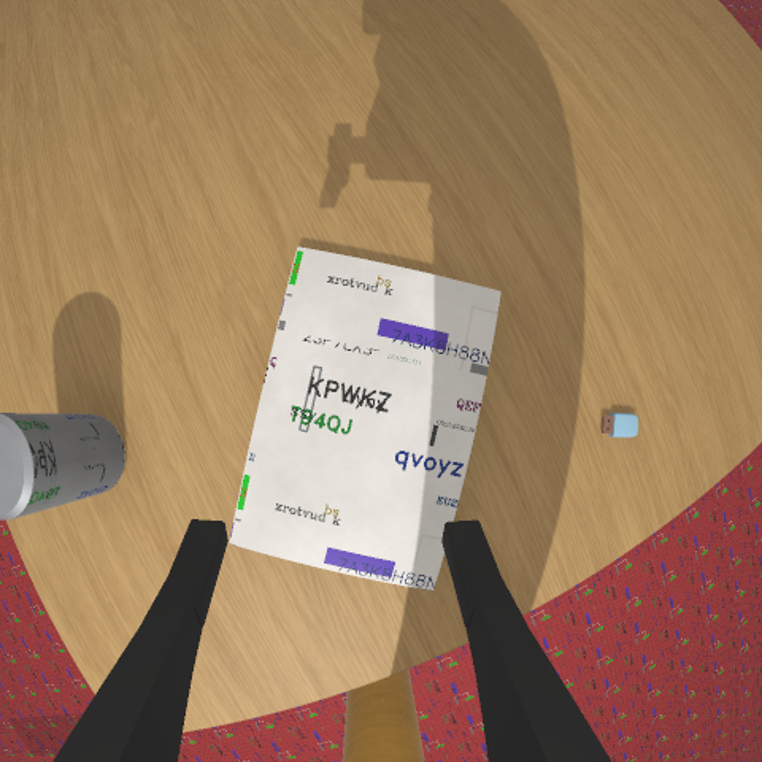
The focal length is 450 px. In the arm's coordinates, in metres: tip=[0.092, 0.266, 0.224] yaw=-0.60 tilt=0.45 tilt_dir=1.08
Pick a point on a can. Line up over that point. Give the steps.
Can: pixel (40, 461)
Going straight down, the gripper lands at: (350, 459)
Gap right in the image ≈ -0.178 m
Gap up in the image ≈ 0.002 m
Image right, in the arm's axes = (cos(yaw), sin(yaw)) = (cos(-0.60), sin(-0.60)) = (0.825, -0.565)
Image up, in the arm's axes = (-sin(yaw), cos(yaw)) = (0.565, 0.825)
Move = gap right · image right + gap up · image up = -0.178 · (0.825, -0.565) + 0.002 · (0.565, 0.825) = (-0.146, 0.102) m
Goal = tip + move = (0.092, 0.266) + (-0.146, 0.102) = (-0.054, 0.368) m
Distance to move = √((-0.146)² + 0.102²) = 0.178 m
Lined up already (within 0.02 m)? 0.178 ≥ 0.02, so no
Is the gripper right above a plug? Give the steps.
Plug: pixel (619, 424)
Going straight down, the gripper lands at: (350, 459)
Gap right in the image ≈ 0.211 m
Gap up in the image ≈ 0.019 m
Image right, in the arm's axes = (cos(yaw), sin(yaw)) = (cos(-0.60), sin(-0.60)) = (0.825, -0.565)
Image up, in the arm's axes = (-sin(yaw), cos(yaw)) = (0.565, 0.825)
Move = gap right · image right + gap up · image up = 0.211 · (0.825, -0.565) + 0.019 · (0.565, 0.825) = (0.185, -0.104) m
Goal = tip + move = (0.092, 0.266) + (0.185, -0.104) = (0.277, 0.162) m
Distance to move = √(0.185² + (-0.104)²) = 0.212 m
Lined up (within 0.02 m)? 0.212 ≥ 0.02, so no
